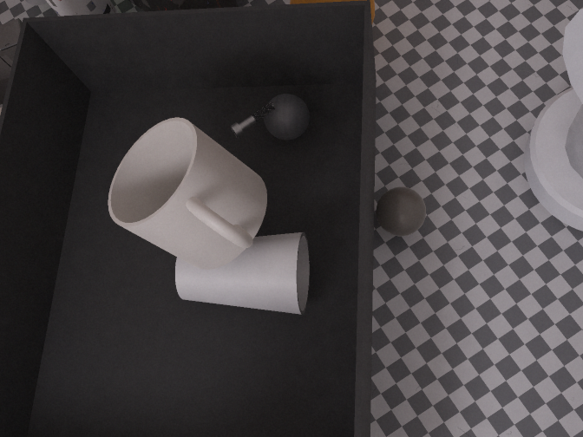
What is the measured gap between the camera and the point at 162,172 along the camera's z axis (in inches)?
19.69

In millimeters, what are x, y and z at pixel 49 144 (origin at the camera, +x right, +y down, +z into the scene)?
(-222, -68, 574)

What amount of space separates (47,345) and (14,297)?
65 mm

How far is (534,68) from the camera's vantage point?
574 millimetres

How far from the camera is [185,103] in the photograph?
2.046 feet

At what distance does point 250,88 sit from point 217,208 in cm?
21.8

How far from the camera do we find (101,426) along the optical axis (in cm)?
53.1

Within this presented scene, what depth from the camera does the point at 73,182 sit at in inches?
24.15

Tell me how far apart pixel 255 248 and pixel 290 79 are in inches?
7.60

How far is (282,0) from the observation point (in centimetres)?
64.9

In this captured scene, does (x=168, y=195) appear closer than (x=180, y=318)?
Yes

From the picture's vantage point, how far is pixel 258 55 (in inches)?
22.18

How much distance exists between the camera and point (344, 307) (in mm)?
528

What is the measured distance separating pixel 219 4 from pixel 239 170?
0.25 m

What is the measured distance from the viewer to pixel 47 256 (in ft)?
1.87

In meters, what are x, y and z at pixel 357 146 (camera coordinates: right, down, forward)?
(0.062, -0.067, 0.576)

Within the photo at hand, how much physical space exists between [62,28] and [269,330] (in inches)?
12.62

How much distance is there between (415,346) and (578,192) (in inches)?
7.25

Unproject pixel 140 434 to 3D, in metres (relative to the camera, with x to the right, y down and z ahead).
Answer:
(-0.127, 0.183, 0.523)
